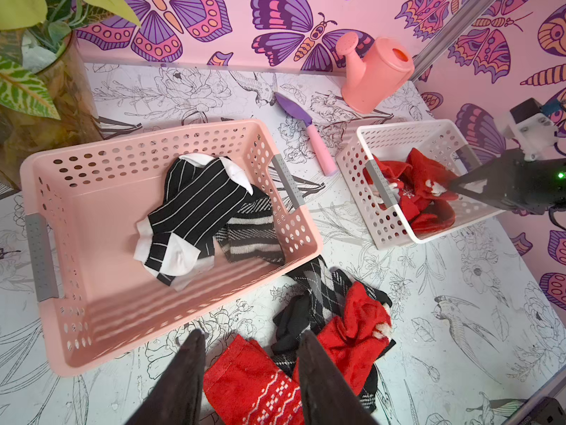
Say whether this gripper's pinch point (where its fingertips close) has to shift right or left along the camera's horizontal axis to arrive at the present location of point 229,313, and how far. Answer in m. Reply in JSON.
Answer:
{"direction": "left", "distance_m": 0.062}

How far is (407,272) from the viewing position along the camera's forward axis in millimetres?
474

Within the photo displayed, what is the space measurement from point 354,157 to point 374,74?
0.669ft

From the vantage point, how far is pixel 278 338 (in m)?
0.321

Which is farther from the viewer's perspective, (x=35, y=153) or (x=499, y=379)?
(x=499, y=379)

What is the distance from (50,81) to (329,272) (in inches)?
15.87

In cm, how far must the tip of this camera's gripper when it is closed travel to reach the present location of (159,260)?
24.2

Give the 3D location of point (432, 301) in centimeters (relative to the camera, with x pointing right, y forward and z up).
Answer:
(26.6, 47.1, -15.1)

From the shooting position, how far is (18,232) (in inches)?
9.85

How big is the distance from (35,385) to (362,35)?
0.821 metres

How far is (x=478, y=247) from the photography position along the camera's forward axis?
0.583m

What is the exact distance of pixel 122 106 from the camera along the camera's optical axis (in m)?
0.365

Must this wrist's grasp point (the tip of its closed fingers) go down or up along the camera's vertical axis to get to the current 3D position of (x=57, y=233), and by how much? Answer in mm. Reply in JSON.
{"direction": "up", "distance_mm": 27}

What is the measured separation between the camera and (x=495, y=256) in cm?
59.4

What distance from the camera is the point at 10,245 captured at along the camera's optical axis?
0.798ft

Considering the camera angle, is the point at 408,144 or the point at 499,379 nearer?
the point at 499,379

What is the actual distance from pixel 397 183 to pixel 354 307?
0.219m

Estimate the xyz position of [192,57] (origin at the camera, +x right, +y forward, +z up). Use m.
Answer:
(-0.190, 0.473, 0.303)

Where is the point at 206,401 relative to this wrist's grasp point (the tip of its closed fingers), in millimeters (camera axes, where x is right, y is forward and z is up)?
(-78, 177, -158)

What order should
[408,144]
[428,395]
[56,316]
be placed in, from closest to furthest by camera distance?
[56,316] → [428,395] → [408,144]

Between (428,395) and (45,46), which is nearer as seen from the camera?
(45,46)

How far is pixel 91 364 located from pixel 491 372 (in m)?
0.600

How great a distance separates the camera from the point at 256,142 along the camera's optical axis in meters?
0.378

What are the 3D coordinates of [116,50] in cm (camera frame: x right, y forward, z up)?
(-30.9, 39.9, 28.1)

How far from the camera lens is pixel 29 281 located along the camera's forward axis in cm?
24.0

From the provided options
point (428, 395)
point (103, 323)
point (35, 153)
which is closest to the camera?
point (35, 153)

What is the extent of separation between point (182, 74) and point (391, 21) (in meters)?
0.515
